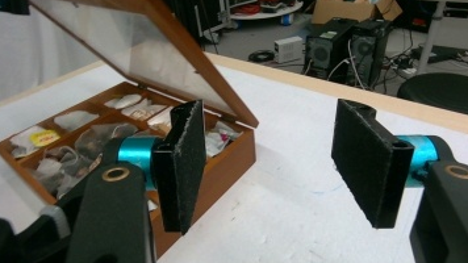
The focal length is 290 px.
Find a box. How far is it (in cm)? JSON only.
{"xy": [342, 3], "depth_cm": 236.9}
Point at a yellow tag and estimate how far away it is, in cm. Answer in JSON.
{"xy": [45, 137], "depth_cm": 35.5}
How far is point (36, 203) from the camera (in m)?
0.336
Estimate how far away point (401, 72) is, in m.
1.842
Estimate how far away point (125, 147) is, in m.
0.084
